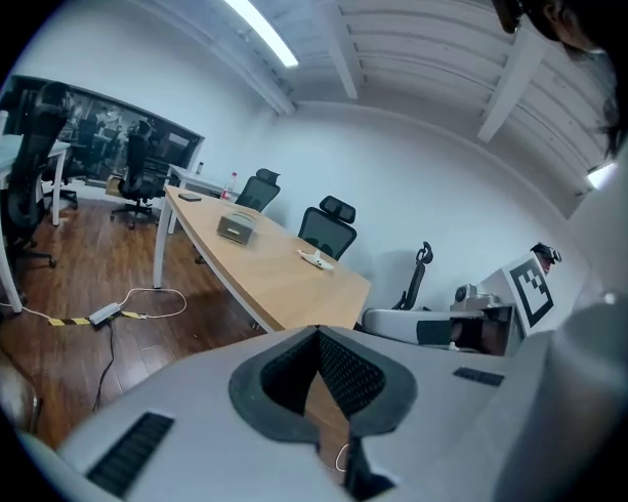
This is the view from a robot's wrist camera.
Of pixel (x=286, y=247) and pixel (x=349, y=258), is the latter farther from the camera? yes
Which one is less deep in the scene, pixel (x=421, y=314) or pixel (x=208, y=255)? pixel (x=421, y=314)
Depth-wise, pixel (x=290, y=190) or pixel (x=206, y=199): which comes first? pixel (x=206, y=199)
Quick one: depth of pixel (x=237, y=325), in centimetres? 103.4
